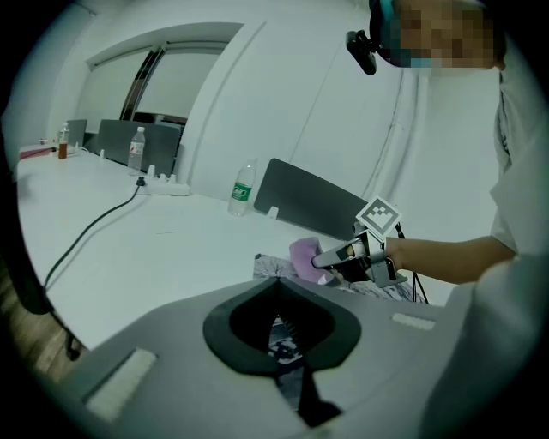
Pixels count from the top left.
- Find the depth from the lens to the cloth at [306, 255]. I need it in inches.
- 10.4 inches.
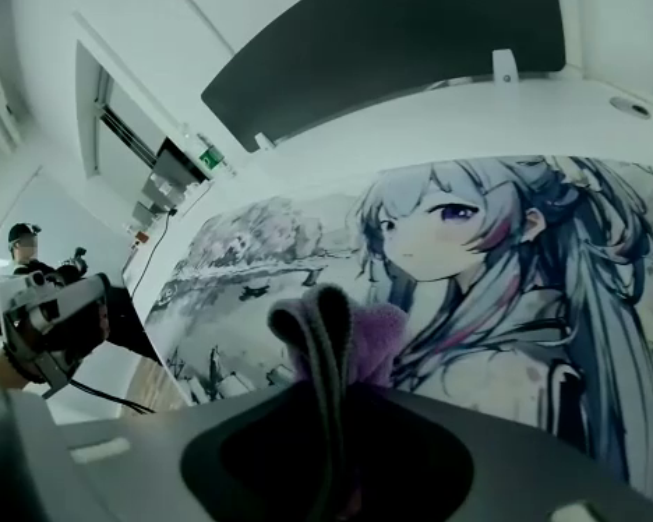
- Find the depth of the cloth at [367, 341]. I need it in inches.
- 4.0 inches.
